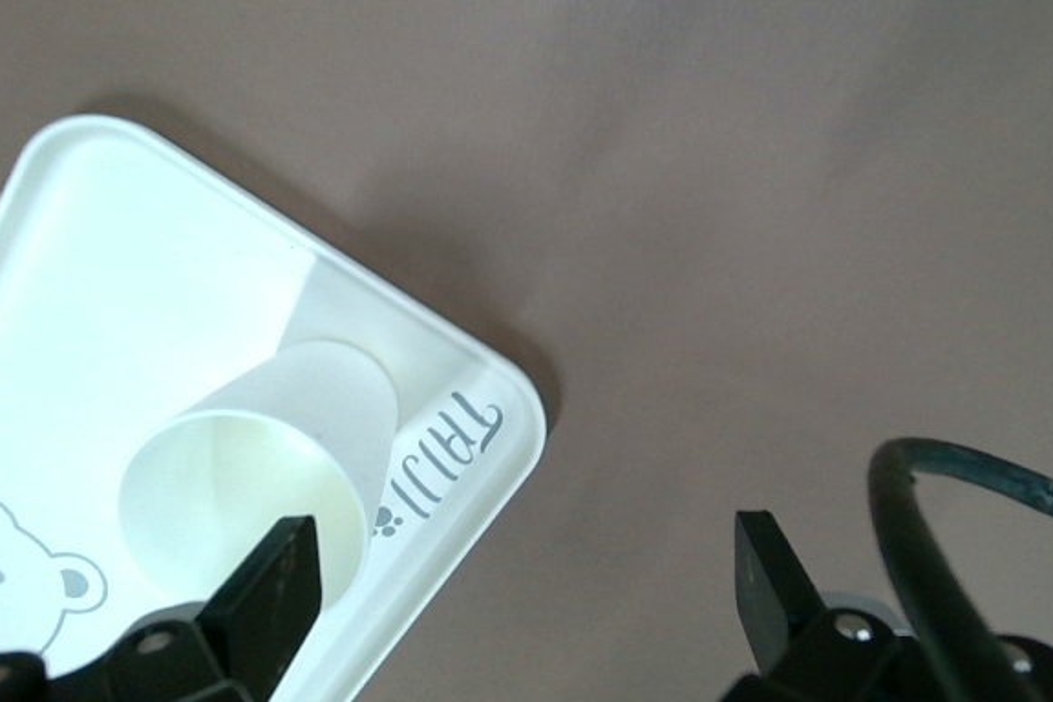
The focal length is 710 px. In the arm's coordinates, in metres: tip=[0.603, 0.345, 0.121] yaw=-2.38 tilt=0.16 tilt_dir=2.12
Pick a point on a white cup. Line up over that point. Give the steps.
White cup: pixel (295, 437)
Going straight down, the gripper lands at: (552, 334)
Gap right in the picture: about -0.070 m
Gap up in the picture: about 0.000 m
Picture right, in the arm's axes = (cos(yaw), sin(yaw)) = (cos(-2.38), sin(-2.38)) = (-0.724, -0.690)
Picture up, in the arm's axes = (-sin(yaw), cos(yaw)) = (0.690, -0.724)
Move = gap right * picture right + gap up * picture up = -0.070 * (-0.724, -0.690) + 0.000 * (0.690, -0.724) = (0.051, 0.048) m
Goal = tip + move = (0.603, 0.345) + (0.051, 0.048) = (0.654, 0.393) m
Distance to move = sqrt(0.051^2 + 0.048^2) = 0.070 m
Already lined up (within 0.02 m)? 0.070 >= 0.02, so no
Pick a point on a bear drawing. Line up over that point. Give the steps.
Bear drawing: pixel (33, 584)
Going straight down, the gripper lands at: (552, 334)
Gap right in the picture: about -0.235 m
Gap up in the picture: about -0.117 m
Picture right, in the arm's axes = (cos(yaw), sin(yaw)) = (cos(-2.38), sin(-2.38)) = (-0.724, -0.690)
Picture up, in the arm's axes = (-sin(yaw), cos(yaw)) = (0.690, -0.724)
Move = gap right * picture right + gap up * picture up = -0.235 * (-0.724, -0.690) + (-0.117) * (0.690, -0.724) = (0.089, 0.247) m
Goal = tip + move = (0.603, 0.345) + (0.089, 0.247) = (0.692, 0.592) m
Distance to move = sqrt(0.089^2 + 0.247^2) = 0.263 m
Already lined up (within 0.02 m)? 0.263 >= 0.02, so no
